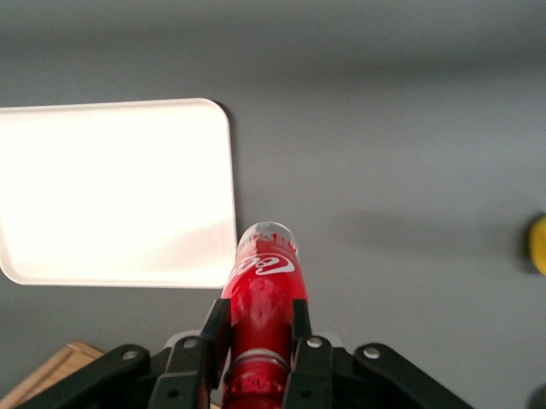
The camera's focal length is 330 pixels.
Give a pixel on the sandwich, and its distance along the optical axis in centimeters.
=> Not in view
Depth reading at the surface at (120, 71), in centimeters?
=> Roughly 43.0 cm
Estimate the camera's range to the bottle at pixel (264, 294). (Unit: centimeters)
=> Roughly 15.1 cm
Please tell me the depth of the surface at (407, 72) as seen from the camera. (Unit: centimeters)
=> Roughly 40.2 cm
